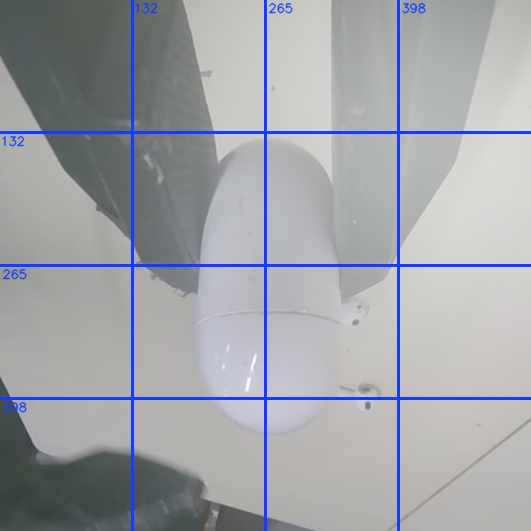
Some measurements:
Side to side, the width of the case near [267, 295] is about 2.0cm.
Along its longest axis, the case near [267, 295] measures 4.2cm.
